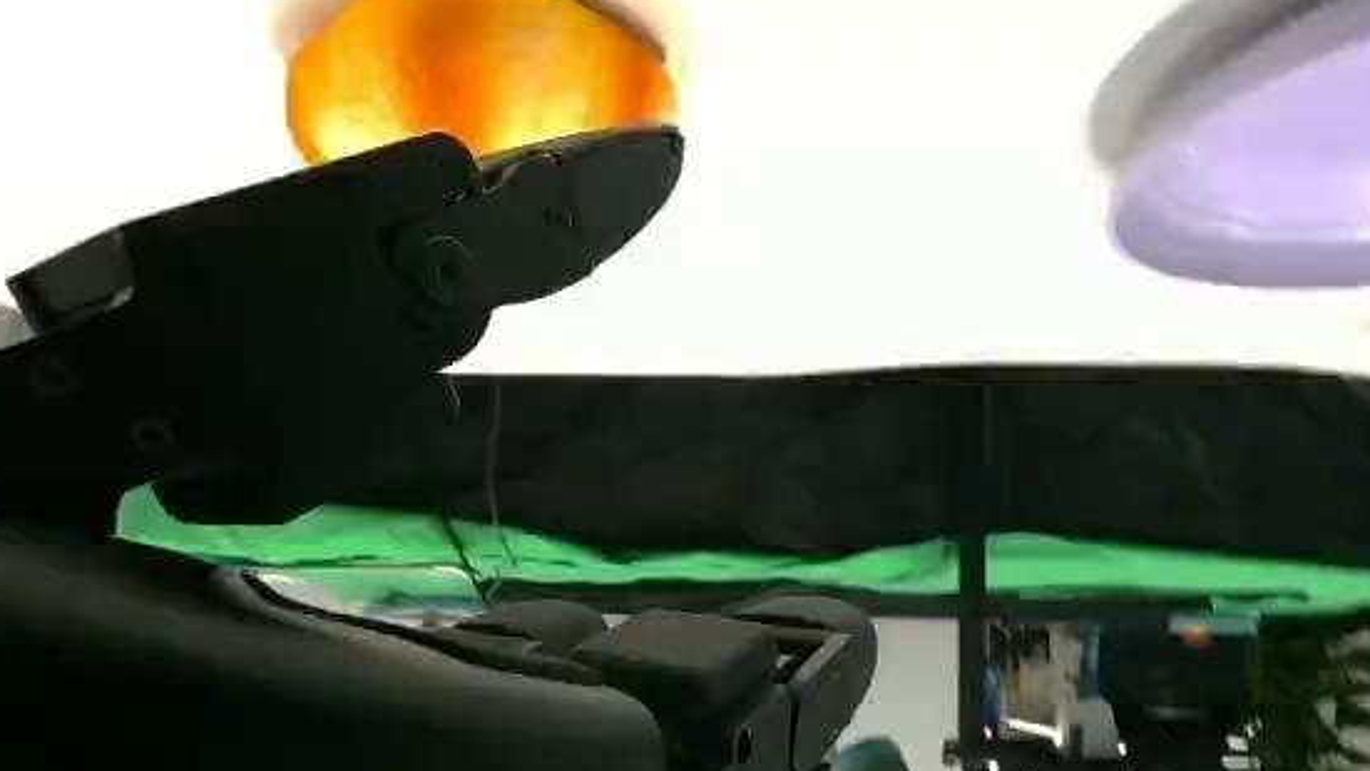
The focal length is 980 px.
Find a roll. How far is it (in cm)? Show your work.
Location: (481, 58)
Opposite edges: (287, 70), (662, 53)
Span in the image = √((662 − 287)² + (70 − 53)²) = 375 px
Physical span ≈ 9.5 cm
Depth = focal length × physical span ÷ span in the image = 980 × 9.5 ÷ 375 = 24.8 cm
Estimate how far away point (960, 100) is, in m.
0.283
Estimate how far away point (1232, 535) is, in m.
0.881
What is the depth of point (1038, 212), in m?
0.356
